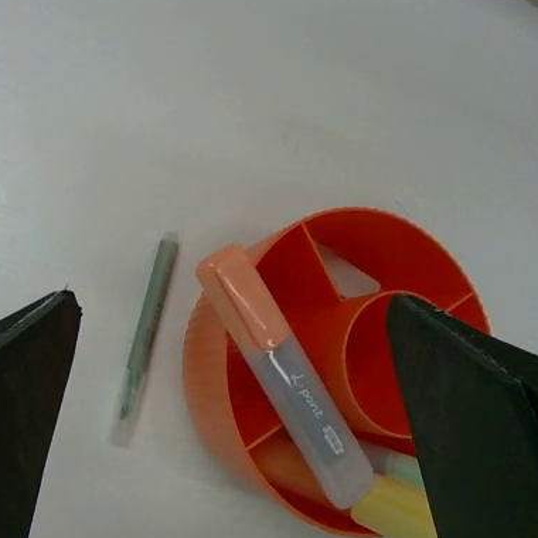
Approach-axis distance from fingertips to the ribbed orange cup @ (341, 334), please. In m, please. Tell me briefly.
To be level with the ribbed orange cup @ (341, 334), the gripper must still advance 0.036 meters.
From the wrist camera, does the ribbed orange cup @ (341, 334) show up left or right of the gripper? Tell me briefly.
With respect to the fingers, the ribbed orange cup @ (341, 334) is located on the right.
